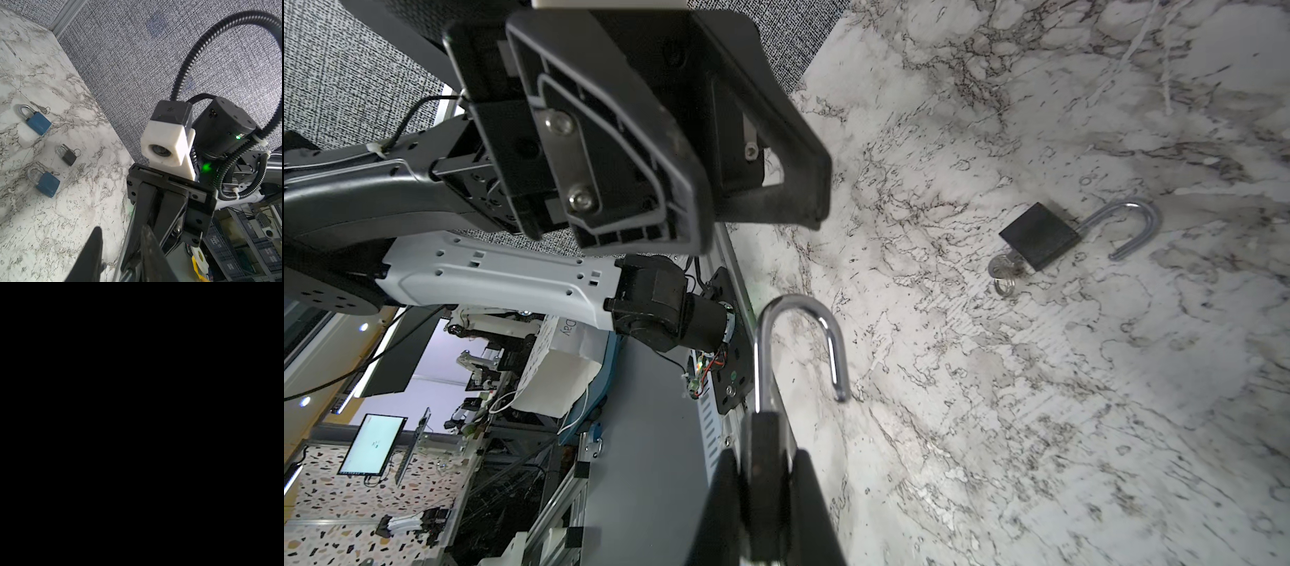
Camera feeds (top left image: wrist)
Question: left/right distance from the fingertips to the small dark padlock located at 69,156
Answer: 122 mm left

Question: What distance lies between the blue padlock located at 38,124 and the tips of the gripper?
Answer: 322 mm

